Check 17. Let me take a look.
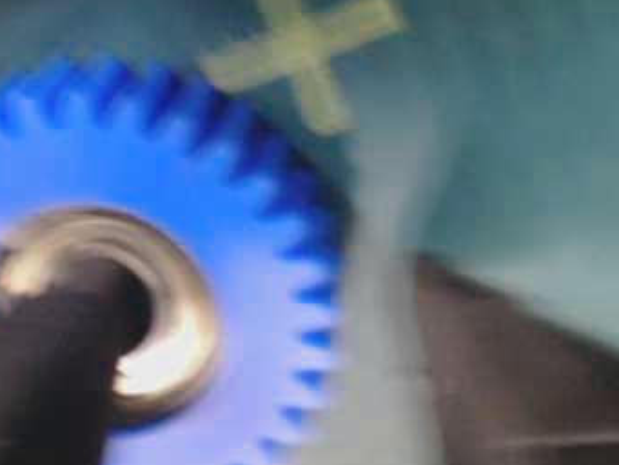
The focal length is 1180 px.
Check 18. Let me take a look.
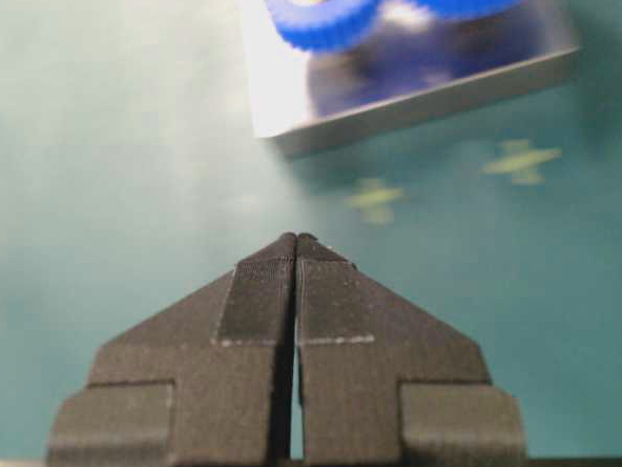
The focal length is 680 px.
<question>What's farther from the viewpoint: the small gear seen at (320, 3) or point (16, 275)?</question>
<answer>point (16, 275)</answer>
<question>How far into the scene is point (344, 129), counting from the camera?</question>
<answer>34.7 cm</answer>
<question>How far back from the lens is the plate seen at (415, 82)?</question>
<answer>33.4 cm</answer>
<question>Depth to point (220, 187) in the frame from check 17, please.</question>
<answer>14.9 cm</answer>
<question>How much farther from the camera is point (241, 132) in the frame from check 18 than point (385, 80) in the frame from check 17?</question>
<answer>21.7 cm</answer>
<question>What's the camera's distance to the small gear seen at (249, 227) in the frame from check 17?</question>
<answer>15.1 cm</answer>
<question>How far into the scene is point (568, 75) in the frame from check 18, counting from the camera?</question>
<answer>34.2 cm</answer>
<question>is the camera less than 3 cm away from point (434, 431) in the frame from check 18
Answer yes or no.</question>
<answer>no</answer>
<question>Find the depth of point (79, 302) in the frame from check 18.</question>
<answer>35.8 cm</answer>
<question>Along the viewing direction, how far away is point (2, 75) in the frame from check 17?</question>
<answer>16.5 cm</answer>
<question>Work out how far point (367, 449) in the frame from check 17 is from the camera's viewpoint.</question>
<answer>18.7 cm</answer>
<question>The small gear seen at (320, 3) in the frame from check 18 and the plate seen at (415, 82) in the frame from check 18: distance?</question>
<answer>6.0 cm</answer>
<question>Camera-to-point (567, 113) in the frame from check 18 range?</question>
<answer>33.4 cm</answer>
